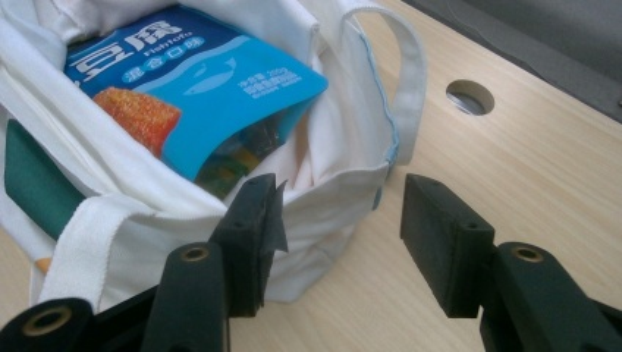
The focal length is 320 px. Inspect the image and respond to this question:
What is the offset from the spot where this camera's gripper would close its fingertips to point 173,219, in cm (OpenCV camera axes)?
(-5.9, 0.9, 0.4)

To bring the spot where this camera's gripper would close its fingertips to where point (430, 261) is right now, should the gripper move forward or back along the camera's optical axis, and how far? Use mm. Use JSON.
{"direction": "back", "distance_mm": 27}

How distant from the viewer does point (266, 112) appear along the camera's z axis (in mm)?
169

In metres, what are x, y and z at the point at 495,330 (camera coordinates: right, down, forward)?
(0.039, 0.033, 0.068)

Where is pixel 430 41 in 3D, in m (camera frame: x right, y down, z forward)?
(0.139, -0.155, 0.366)

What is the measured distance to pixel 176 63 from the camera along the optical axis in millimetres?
206

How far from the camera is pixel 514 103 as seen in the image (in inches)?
12.77

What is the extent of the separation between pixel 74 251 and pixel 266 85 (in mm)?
127

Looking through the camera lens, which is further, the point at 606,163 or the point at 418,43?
the point at 606,163

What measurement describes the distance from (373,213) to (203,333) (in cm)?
21.5

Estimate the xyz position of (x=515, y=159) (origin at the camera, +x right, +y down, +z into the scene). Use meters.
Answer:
(0.187, -0.015, 0.288)

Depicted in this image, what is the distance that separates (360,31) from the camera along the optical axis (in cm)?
18.6

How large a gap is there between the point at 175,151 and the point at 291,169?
0.067 metres

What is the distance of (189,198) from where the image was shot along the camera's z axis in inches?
5.49

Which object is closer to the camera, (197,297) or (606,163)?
(197,297)

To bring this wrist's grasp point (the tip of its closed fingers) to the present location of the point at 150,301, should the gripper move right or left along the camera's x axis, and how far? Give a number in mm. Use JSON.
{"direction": "left", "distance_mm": 42}

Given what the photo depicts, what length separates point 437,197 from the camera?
0.282 feet

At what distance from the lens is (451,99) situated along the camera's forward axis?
33.3 centimetres

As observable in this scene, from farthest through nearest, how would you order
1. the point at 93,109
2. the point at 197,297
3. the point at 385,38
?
the point at 385,38 → the point at 93,109 → the point at 197,297

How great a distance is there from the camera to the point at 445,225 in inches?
3.05

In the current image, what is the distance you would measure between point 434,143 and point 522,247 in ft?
0.782

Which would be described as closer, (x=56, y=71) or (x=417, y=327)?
(x=56, y=71)

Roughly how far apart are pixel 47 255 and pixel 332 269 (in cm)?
17.0

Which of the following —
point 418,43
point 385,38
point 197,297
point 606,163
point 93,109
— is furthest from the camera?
point 385,38

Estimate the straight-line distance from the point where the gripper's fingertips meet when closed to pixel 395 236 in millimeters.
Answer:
149

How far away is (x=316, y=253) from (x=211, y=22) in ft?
0.614

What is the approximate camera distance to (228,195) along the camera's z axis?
0.190 metres
